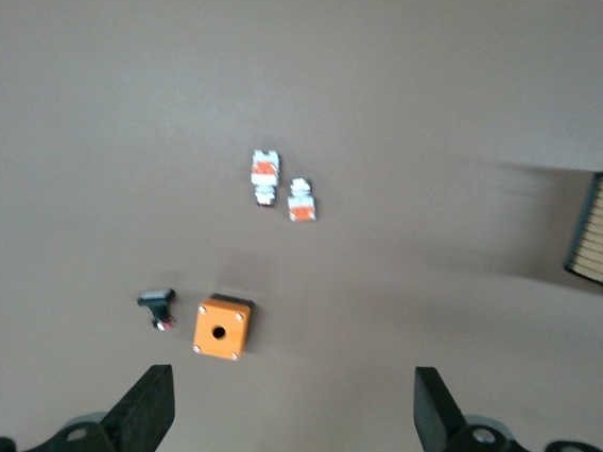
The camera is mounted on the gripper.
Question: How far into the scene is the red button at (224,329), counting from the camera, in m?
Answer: approximately 0.642 m

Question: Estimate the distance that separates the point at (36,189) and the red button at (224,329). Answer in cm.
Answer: approximately 38.6 cm

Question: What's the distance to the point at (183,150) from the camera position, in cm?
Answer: approximately 65.8 cm

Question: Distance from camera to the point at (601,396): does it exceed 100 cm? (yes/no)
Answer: no

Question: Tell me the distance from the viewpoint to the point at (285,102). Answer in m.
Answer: approximately 0.634 m

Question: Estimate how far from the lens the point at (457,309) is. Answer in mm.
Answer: approximately 648 mm

